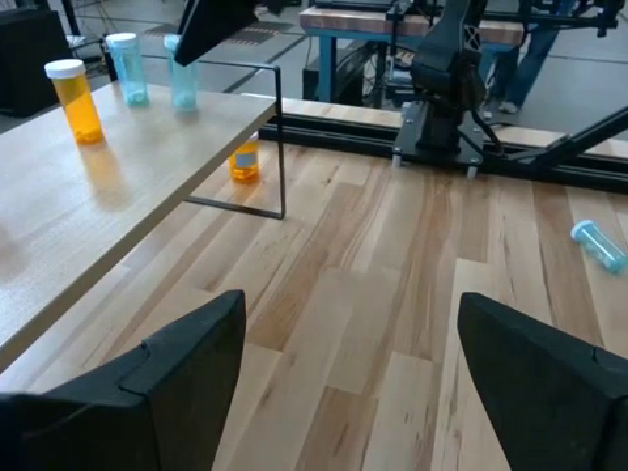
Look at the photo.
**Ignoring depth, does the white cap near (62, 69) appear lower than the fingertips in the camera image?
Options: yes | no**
no

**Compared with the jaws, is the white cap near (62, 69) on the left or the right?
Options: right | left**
left

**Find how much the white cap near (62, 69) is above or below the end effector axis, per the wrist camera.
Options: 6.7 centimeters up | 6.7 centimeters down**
6.7 centimeters up

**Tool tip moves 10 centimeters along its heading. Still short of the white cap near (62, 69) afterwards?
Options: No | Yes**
Yes

